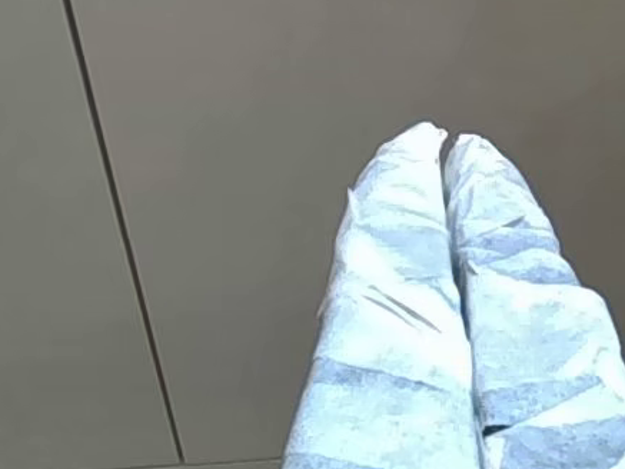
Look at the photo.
The spot at pixel (130, 369) or the spot at pixel (346, 116): which one is farther away from the camera?
the spot at pixel (130, 369)
So is the spot at pixel (106, 220) further from the camera than 1 metre, would you say? (Y/N)
N
In this picture, how far from the camera is the spot at pixel (617, 232)?
0.799 metres
Estimate the camera's range to the spot at pixel (469, 65).
0.659 metres
How far would I have to move to get from the spot at pixel (0, 386) to the spot at pixel (469, 65) in a straight line?
0.537 metres
